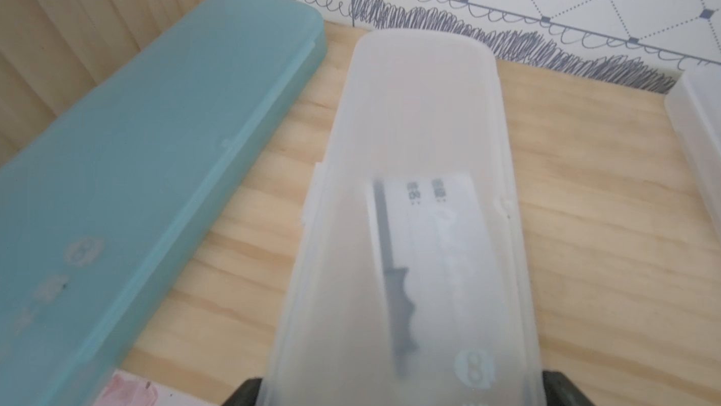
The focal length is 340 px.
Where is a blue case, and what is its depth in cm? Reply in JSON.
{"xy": [50, 263], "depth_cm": 10.3}
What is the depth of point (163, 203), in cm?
11.9
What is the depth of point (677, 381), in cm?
11.3
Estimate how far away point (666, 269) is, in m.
0.14
